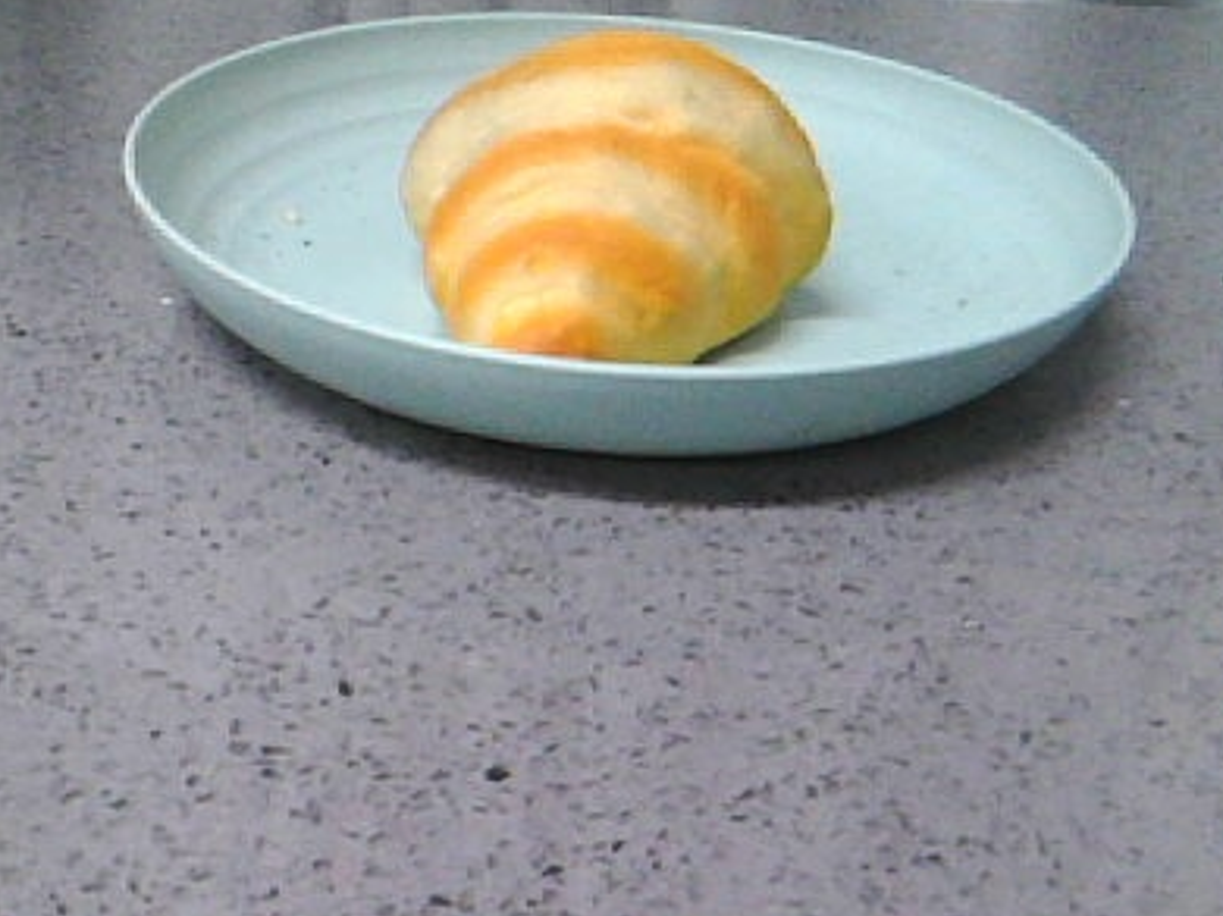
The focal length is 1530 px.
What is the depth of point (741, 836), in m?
0.198
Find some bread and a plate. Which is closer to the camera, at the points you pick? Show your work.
Bread: pixel (616, 199), depth ≈ 27.2 cm
Plate: pixel (986, 230), depth ≈ 34.2 cm
Compare the depths: 27.2 < 34.2
Answer: bread
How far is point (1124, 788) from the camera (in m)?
0.209
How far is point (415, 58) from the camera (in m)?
0.387
